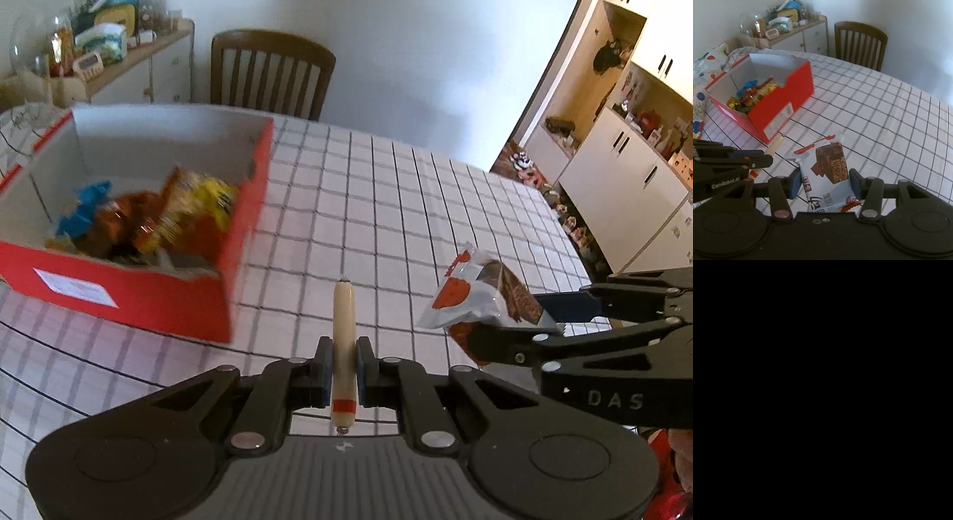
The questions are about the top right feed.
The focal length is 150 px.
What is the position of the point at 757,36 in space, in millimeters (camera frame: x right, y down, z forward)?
(-384, -546, 677)

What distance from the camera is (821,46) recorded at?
1.061m

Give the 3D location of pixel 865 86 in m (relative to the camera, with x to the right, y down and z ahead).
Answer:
(0.128, -0.135, 0.428)

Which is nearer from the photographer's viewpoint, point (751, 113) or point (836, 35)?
point (751, 113)

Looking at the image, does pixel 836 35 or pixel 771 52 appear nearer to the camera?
pixel 771 52

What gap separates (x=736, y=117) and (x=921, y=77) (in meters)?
1.164

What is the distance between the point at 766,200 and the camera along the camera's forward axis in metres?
0.250

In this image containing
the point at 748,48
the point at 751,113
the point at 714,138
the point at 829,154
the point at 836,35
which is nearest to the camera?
the point at 829,154

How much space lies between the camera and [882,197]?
0.067 metres

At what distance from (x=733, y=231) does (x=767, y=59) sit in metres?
0.479

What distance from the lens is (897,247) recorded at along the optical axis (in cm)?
3.3

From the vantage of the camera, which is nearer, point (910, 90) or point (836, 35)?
point (910, 90)

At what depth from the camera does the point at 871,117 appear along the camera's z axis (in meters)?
0.356

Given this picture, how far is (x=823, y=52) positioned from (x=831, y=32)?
192mm

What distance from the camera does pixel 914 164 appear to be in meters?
0.273

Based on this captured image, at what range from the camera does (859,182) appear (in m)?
0.099

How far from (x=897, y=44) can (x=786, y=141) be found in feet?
3.278

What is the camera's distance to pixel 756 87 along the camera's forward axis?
0.372m

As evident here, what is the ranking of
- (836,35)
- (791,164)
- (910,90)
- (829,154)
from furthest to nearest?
(836,35)
(910,90)
(791,164)
(829,154)

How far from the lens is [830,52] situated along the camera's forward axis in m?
1.173

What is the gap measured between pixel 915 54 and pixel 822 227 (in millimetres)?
1137

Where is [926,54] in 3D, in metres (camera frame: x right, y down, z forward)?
(0.698, -0.532, 0.738)

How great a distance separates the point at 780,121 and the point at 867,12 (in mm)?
984
